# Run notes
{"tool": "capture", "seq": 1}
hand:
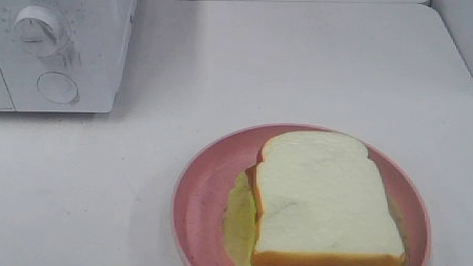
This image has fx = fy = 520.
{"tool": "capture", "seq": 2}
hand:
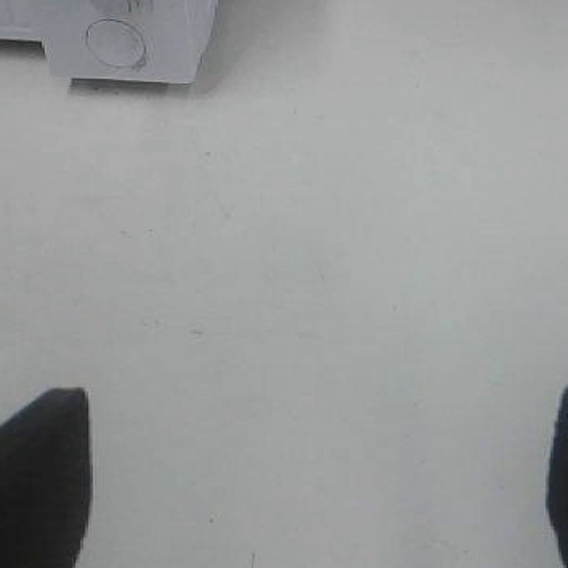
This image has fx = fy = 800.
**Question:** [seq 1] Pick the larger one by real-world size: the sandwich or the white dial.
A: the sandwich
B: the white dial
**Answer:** A

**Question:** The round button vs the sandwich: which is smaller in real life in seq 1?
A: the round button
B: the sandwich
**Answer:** A

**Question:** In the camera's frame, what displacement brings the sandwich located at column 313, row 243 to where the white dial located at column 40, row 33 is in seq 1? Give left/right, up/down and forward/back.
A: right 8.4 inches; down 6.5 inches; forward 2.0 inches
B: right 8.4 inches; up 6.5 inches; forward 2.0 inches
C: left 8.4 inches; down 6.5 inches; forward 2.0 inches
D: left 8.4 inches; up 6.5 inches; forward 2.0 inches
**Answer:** D

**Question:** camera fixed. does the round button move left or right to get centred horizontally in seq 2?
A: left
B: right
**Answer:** B

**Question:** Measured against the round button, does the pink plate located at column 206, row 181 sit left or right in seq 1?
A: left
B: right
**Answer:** B

